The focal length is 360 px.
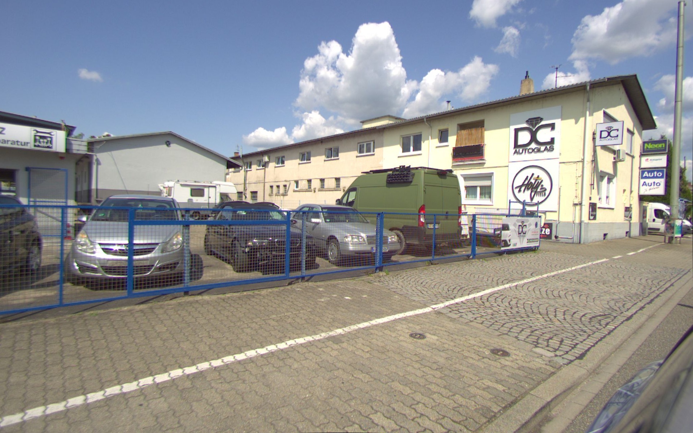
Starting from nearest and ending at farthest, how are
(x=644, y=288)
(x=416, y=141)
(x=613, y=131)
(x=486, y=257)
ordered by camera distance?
1. (x=644, y=288)
2. (x=486, y=257)
3. (x=613, y=131)
4. (x=416, y=141)

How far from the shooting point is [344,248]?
22.7 feet

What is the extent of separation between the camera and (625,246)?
50.4ft

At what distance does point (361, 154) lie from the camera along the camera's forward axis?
28434 millimetres

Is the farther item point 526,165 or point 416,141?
point 416,141

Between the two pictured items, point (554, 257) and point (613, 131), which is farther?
point (613, 131)

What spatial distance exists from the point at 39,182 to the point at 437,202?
12229 millimetres

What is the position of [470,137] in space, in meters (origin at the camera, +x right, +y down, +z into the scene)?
(7.54, -4.23, 21.09)

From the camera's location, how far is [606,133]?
16.4m

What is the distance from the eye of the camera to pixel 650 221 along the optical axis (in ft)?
83.0

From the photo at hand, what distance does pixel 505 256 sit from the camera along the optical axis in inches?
429

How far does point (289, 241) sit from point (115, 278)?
9.61 feet

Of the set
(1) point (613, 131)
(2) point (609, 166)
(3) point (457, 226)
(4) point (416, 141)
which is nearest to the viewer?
(3) point (457, 226)

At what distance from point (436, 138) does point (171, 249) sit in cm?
2010

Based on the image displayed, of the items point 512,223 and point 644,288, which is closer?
point 644,288

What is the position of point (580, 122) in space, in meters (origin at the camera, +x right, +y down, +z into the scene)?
(11.33, -4.11, 16.99)

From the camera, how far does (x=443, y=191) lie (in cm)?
1073

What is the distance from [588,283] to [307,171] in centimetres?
2858

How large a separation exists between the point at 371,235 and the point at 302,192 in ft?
87.5

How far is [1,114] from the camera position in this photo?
5677 centimetres

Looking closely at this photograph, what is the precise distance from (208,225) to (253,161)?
38.9 metres

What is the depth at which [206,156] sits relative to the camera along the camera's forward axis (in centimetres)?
3373

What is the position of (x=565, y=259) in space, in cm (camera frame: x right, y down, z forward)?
(668, 137, 1069)
